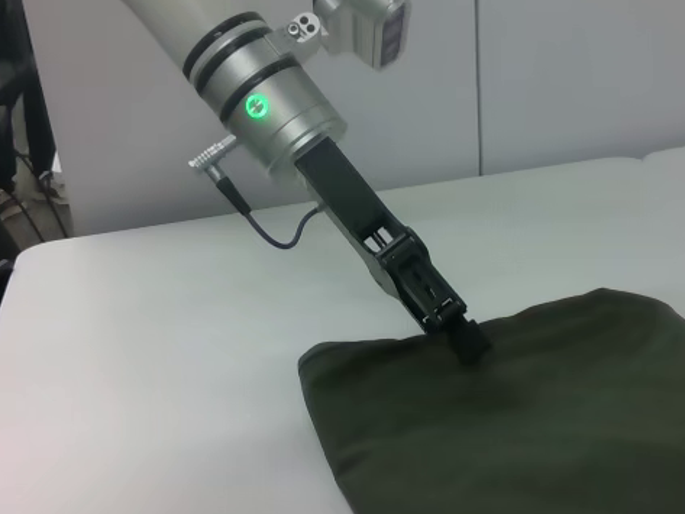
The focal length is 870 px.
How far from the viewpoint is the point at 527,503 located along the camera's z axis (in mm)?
412

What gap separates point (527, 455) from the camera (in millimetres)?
444

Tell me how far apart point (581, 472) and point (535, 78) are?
1.689 ft

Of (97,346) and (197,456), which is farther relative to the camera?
(97,346)

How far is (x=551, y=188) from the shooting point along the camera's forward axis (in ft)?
2.700

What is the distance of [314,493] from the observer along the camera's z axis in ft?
1.471

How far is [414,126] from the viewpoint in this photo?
856 mm

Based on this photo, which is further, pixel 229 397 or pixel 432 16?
pixel 432 16

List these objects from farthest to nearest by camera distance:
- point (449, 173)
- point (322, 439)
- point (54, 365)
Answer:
point (449, 173), point (54, 365), point (322, 439)

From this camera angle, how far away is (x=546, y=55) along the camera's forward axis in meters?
0.845

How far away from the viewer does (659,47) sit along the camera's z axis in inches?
33.93

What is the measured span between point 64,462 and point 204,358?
0.120 metres

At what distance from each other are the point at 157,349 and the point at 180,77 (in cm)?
30.4

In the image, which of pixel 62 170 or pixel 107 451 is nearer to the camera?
pixel 107 451

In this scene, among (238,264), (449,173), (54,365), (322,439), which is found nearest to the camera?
(322,439)

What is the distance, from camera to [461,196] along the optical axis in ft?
2.719

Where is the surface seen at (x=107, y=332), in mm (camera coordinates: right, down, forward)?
(-166, 53, 637)

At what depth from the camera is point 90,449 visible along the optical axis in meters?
0.506

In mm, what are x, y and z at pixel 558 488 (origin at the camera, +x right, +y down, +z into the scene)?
(104, 111, 418)

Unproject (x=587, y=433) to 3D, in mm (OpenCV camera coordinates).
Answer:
(128, 93, 455)

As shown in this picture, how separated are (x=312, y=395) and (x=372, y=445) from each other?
0.069 meters

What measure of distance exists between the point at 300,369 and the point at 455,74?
39.9cm

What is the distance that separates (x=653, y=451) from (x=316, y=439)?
0.589 ft
